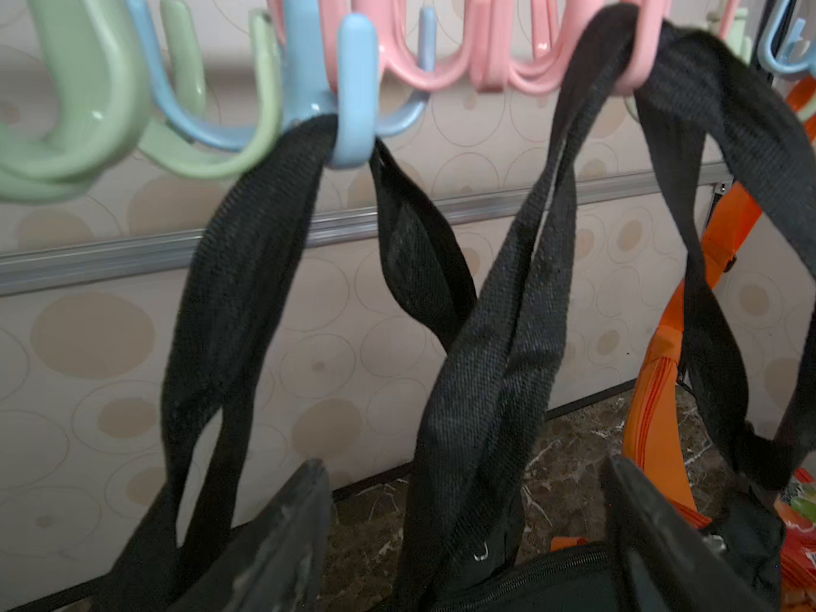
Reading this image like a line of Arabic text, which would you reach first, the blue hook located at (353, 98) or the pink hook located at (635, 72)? the pink hook
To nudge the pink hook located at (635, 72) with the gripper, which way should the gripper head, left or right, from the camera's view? right
